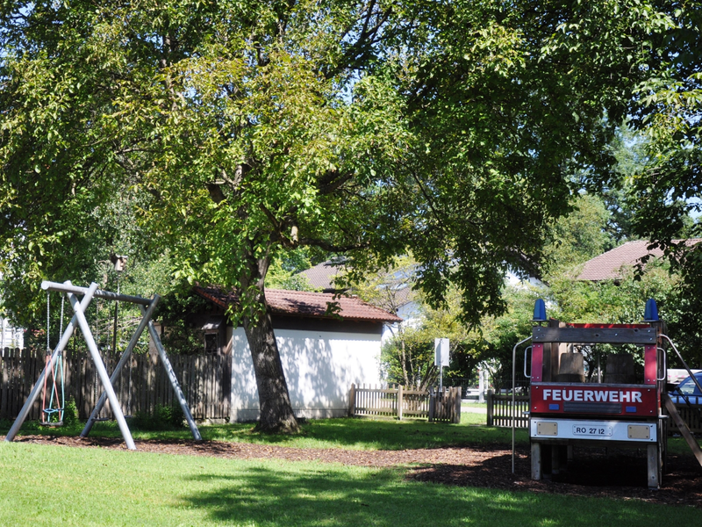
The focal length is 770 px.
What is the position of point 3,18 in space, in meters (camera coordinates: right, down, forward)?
(-7.24, -5.12, 15.98)

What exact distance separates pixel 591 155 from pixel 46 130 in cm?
1037

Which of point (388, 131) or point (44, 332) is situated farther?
point (44, 332)

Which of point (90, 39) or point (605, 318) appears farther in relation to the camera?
point (605, 318)

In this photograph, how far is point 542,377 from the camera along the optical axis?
11.6 meters

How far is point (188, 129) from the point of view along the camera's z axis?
1359 cm

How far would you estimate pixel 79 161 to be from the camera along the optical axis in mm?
15352

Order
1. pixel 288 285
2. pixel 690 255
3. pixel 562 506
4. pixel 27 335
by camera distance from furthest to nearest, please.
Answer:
pixel 288 285, pixel 27 335, pixel 690 255, pixel 562 506

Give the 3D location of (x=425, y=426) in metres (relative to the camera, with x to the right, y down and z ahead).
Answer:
(2.19, 4.81, 22.61)

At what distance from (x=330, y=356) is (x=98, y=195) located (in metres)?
11.2

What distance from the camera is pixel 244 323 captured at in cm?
1823

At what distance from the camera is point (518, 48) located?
566 inches

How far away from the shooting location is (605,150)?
16.0 m

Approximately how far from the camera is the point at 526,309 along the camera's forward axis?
124 ft

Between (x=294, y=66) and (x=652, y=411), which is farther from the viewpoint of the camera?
(x=294, y=66)

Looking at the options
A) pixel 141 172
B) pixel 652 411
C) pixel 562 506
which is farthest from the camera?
pixel 141 172

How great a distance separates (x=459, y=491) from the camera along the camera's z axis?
9945mm

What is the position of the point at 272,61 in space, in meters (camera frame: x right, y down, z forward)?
(-1.45, -3.71, 14.11)

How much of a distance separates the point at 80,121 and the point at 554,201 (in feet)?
31.1

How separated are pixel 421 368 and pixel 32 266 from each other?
86.1 ft

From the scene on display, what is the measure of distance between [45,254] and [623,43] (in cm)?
1132

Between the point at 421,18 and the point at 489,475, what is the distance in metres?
9.06

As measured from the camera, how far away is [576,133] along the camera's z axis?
15016mm
